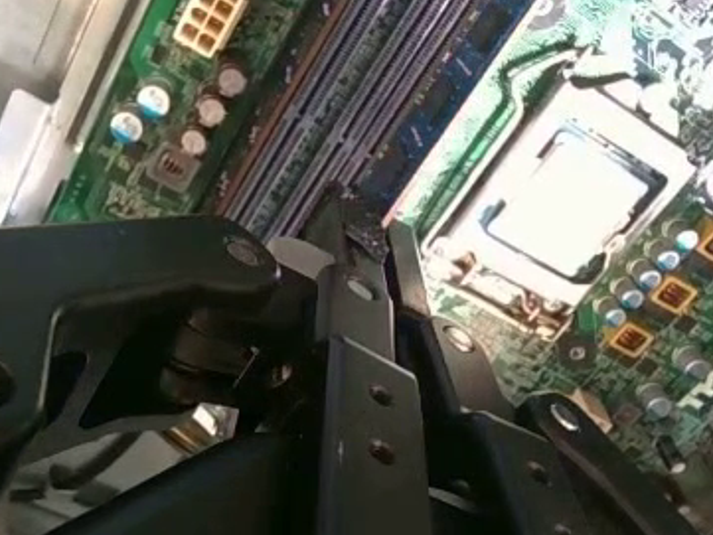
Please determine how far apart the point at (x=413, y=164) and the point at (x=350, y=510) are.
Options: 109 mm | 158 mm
109 mm
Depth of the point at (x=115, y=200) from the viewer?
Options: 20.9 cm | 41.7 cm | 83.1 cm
20.9 cm
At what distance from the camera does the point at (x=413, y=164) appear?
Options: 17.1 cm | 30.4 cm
17.1 cm
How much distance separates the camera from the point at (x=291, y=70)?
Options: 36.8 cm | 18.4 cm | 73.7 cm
18.4 cm
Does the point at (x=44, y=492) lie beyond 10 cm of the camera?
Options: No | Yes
Yes
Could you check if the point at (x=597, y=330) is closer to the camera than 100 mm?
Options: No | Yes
No
